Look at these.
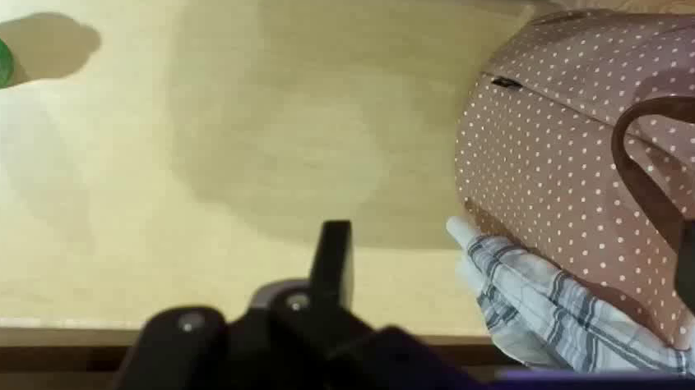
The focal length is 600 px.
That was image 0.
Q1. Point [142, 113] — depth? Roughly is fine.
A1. 73 centimeters

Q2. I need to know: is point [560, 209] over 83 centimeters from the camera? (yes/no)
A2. no

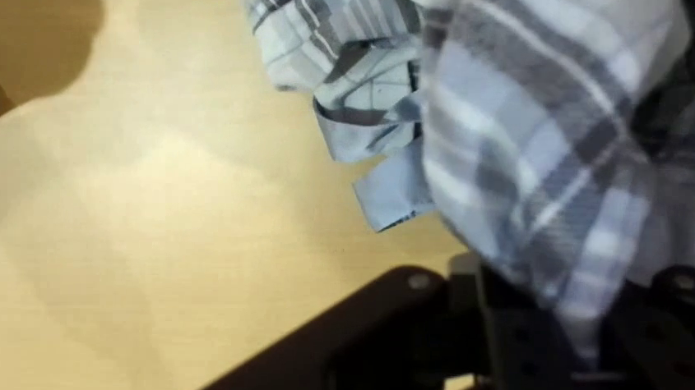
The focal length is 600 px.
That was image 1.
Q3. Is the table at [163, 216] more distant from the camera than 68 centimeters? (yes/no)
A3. no

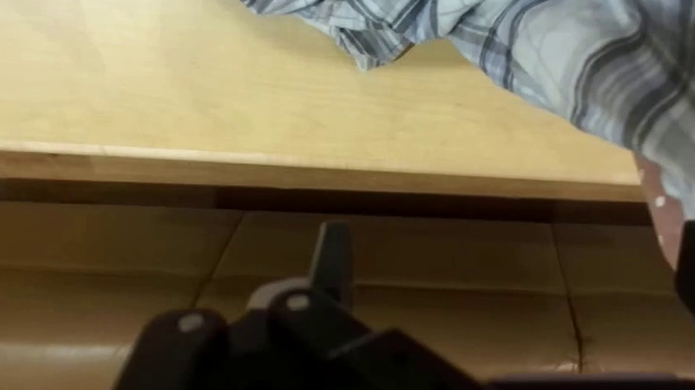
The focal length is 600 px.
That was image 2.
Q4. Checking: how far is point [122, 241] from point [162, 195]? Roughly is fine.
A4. 20 centimeters

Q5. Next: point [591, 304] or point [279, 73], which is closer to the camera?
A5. point [279, 73]

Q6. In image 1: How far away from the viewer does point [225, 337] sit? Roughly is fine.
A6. 41 centimeters

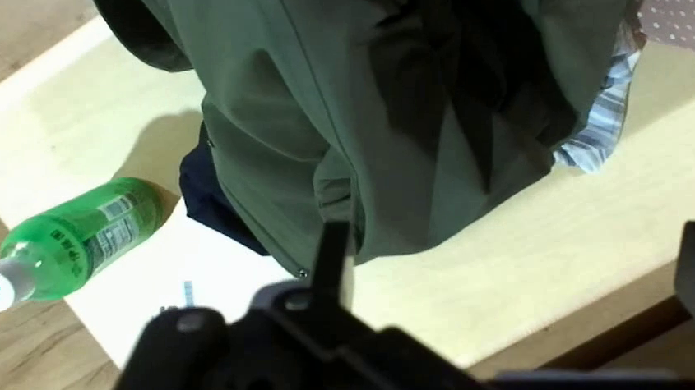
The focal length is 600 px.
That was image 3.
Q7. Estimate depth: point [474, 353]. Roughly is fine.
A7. 63 centimeters

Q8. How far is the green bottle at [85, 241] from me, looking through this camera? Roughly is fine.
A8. 49 centimeters

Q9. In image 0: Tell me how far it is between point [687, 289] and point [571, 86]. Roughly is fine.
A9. 46 centimeters

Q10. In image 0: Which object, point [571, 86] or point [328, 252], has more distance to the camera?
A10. point [571, 86]

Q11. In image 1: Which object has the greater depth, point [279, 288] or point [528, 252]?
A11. point [279, 288]

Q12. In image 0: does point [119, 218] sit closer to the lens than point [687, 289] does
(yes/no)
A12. no

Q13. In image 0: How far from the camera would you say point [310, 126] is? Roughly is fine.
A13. 76 centimeters

